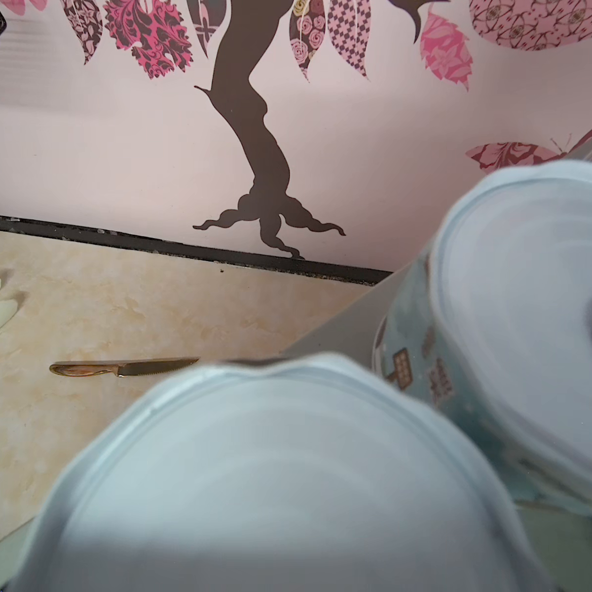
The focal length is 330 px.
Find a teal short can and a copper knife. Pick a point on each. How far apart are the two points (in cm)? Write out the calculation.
Teal short can: pixel (585, 333), depth ≈ 6.8 cm
Copper knife: pixel (122, 367), depth ≈ 48.4 cm
Offset in the image plane ≈ 30.6 cm
Depth offset = 48.4 - 6.8 = 41.6 cm
Distance = √(offset in the image plane² + depth offset²) = √(30.6² + 41.6²) = 51.6 cm
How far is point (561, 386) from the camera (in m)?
0.063
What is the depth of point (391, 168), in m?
0.416
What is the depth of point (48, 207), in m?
0.599
